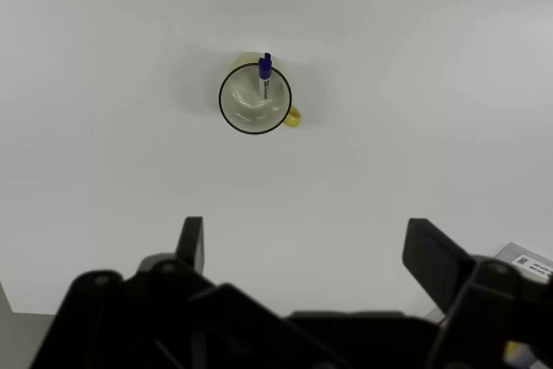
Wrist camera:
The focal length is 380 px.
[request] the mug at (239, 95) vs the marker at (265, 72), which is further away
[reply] That's the mug.
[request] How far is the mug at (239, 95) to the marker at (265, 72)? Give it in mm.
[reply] Looks like 107 mm.
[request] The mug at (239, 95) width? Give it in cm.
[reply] Roughly 9.9 cm.
